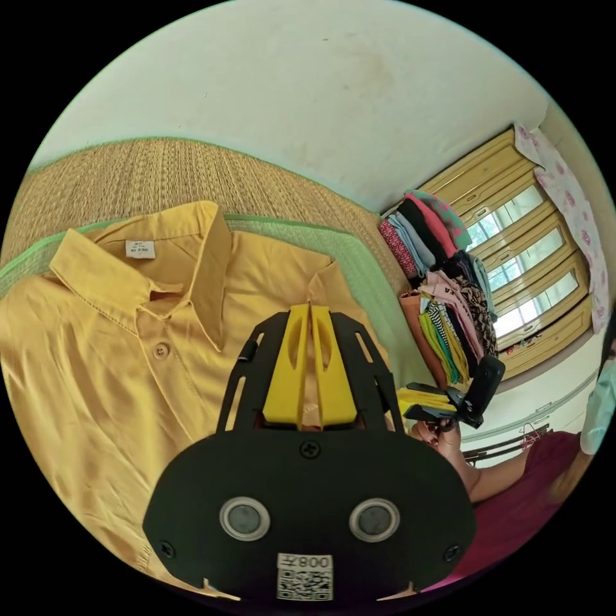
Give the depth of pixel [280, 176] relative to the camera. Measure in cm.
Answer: Somewhere near 43.2 cm.
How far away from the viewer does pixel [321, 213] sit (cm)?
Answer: The camera is 49.4 cm from pixel [321, 213].
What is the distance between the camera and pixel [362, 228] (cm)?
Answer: Looks like 71.1 cm.
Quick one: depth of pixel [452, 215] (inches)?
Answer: Roughly 25.9 in from the viewpoint.
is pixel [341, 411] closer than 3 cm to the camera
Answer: No
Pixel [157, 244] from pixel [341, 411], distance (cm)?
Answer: roughly 24.5 cm
